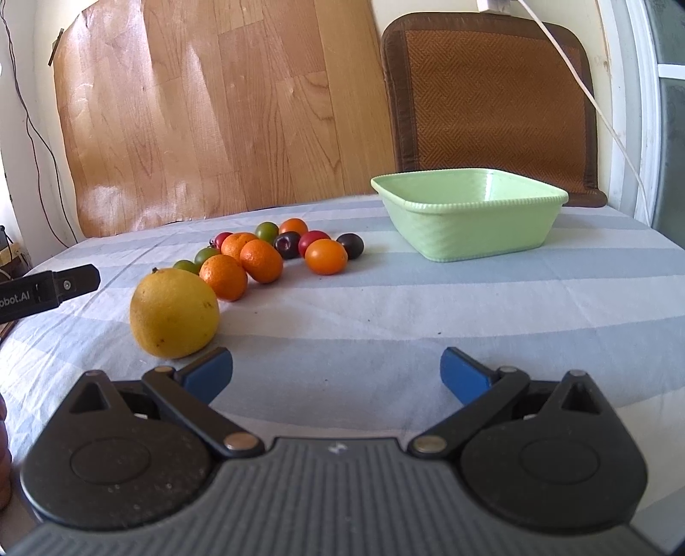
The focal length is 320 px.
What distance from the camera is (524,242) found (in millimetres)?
253

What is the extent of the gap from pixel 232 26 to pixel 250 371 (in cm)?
55.7

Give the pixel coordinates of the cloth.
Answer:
(386,307)

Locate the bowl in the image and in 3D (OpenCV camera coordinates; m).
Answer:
[469,214], at (0.103, -0.046, 0.226)

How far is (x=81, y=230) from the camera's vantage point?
637 mm

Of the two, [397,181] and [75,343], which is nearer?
[75,343]

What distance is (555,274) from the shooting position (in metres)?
0.218

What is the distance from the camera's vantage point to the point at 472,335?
6.95 inches

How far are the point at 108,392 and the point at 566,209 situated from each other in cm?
49.8

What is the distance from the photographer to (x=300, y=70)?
44.2cm

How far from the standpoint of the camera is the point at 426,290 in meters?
0.228

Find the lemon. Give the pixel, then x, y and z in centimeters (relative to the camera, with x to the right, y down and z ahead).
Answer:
(173, 313), at (-9.6, 2.3, 17.3)

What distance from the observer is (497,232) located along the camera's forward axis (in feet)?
0.791

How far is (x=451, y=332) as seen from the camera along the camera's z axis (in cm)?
18.2

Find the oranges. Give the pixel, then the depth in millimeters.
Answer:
(241, 265), 252 millimeters

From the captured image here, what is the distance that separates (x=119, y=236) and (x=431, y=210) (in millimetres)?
636

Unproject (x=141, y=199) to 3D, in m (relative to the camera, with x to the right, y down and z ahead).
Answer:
(-0.415, -0.163, 0.586)

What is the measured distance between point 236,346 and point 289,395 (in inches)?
2.35

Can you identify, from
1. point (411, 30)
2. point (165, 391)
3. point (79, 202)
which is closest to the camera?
point (165, 391)

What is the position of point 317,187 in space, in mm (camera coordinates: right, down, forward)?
(-29, -151, 540)

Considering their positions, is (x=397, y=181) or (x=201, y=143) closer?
(x=397, y=181)
